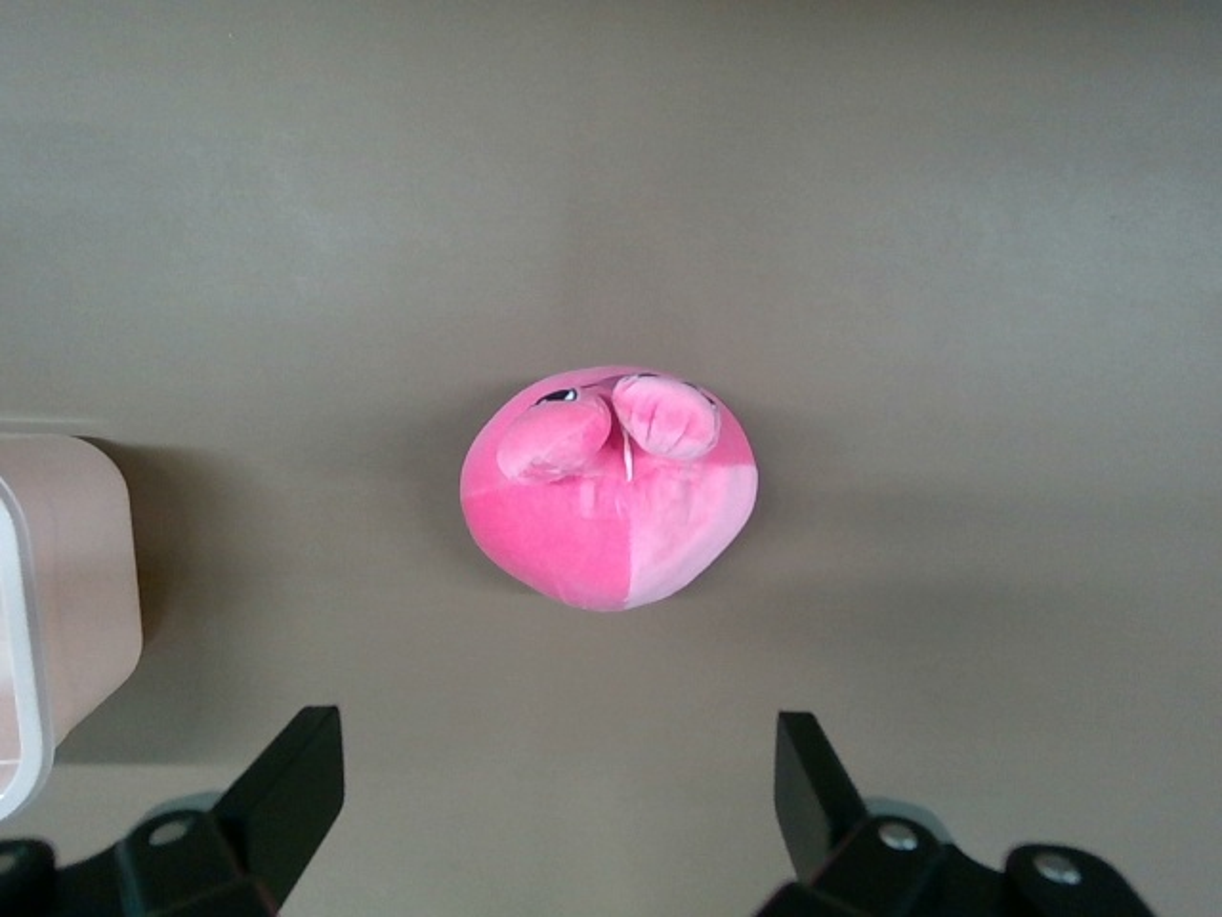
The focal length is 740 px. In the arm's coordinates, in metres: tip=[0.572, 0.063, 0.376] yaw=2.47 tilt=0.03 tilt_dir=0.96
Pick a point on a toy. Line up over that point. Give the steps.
Toy: pixel (608, 486)
Going straight down, the gripper lands at: (590, 510)
Offset right in the picture ≈ 0.010 m
Offset up in the picture ≈ 0.013 m
Picture right, in the arm's axes = (cos(yaw), sin(yaw)) = (cos(2.47), sin(2.47)) = (-0.783, 0.622)
Picture up, in the arm's axes = (-sin(yaw), cos(yaw)) = (-0.622, -0.783)
Move = offset right * picture right + offset up * picture up = 0.010 * (-0.783, 0.622) + 0.013 * (-0.622, -0.783) = (-0.016, -0.004) m
Goal = tip + move = (0.572, 0.063) + (-0.016, -0.004) = (0.556, 0.059) m
Length of the move = sqrt((-0.016)^2 + (-0.004)^2) = 0.016 m
Lined up before the move (within 0.02 m)? 0.016 < 0.02, so yes
